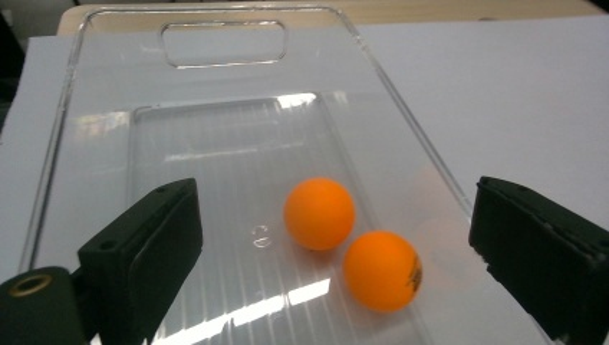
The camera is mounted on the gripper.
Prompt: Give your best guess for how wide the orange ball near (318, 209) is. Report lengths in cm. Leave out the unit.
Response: 3.9

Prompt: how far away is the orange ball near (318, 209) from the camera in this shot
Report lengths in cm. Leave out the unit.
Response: 16.5

